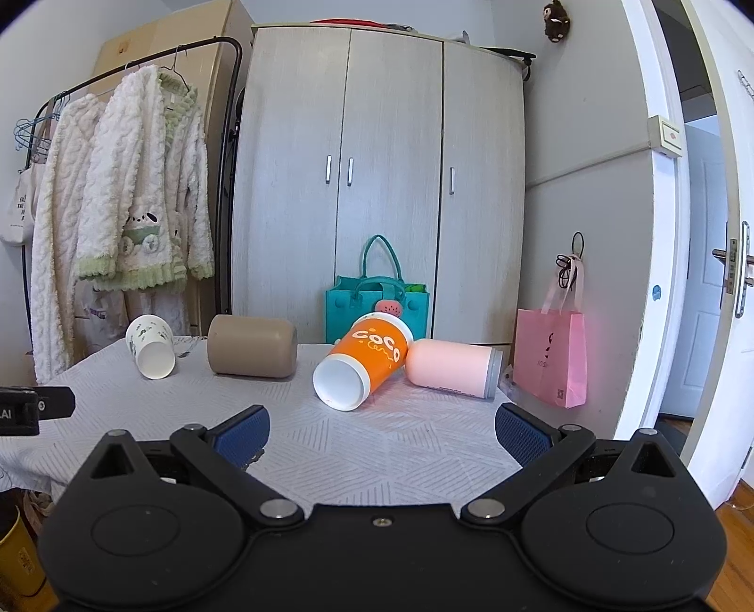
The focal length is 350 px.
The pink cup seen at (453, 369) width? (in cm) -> 5.7 centimetres
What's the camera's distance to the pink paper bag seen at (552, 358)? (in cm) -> 89.9 centimetres
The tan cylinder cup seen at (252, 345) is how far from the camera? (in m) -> 0.381 metres
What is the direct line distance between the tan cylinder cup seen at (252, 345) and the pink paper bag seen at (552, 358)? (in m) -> 0.816 metres
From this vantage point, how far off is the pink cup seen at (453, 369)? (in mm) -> 388 millimetres
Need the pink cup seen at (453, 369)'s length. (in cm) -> 10.8 centimetres
